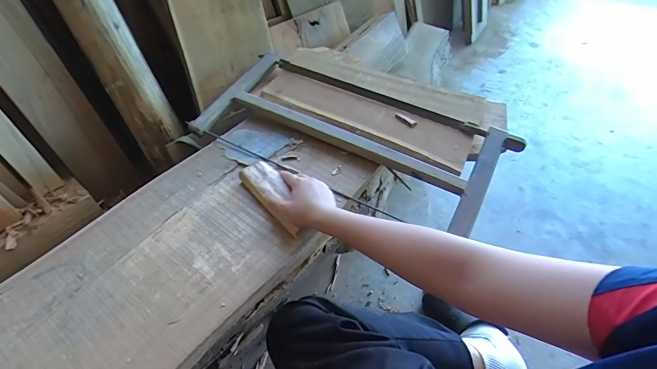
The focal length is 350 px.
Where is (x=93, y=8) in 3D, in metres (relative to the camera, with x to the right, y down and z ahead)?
(-0.457, -0.342, 0.680)

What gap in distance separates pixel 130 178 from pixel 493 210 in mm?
998

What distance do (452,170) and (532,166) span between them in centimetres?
65.5

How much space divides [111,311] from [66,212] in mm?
351

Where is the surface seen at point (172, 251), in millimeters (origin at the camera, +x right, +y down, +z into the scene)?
(-251, 107, 561)

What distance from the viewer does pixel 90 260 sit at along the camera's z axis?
0.55m

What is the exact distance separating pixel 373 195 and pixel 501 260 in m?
0.50

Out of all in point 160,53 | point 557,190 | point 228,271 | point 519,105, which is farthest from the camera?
point 519,105

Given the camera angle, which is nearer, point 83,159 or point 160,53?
point 83,159

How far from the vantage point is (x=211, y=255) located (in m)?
0.56

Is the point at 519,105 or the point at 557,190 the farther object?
the point at 519,105

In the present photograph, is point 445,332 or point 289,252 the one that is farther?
point 445,332

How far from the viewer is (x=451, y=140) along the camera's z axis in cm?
71.8

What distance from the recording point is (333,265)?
887mm

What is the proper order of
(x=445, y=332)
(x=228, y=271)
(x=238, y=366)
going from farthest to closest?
(x=238, y=366) > (x=445, y=332) > (x=228, y=271)

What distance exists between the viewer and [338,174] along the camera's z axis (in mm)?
679

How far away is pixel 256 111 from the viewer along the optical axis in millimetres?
751

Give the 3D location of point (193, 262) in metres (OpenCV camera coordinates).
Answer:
(-0.212, 0.122, 0.550)

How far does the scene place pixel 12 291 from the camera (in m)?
0.51

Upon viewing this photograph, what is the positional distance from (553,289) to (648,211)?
101.5 centimetres

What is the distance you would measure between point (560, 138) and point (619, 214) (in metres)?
0.35

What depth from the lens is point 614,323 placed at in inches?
9.90

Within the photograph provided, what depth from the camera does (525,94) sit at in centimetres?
143.4
